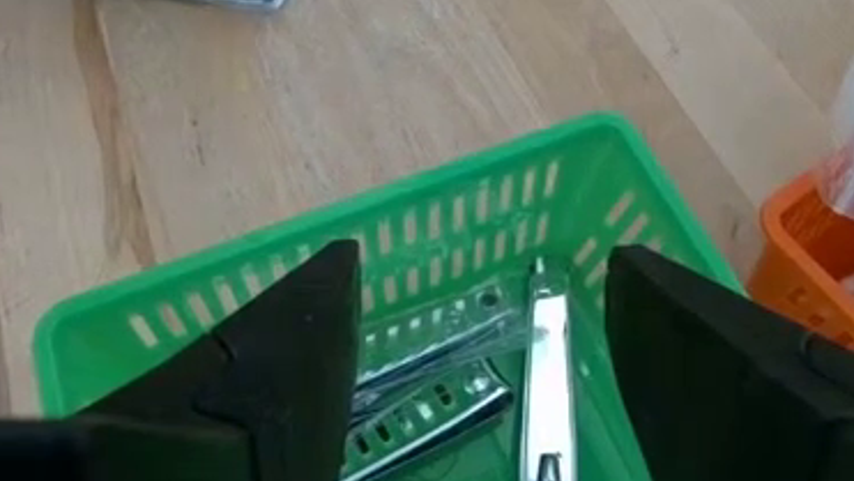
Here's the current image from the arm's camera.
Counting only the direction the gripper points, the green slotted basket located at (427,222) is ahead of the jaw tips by 0.07 m.
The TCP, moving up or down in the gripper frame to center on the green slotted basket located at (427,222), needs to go 0.03 m down.
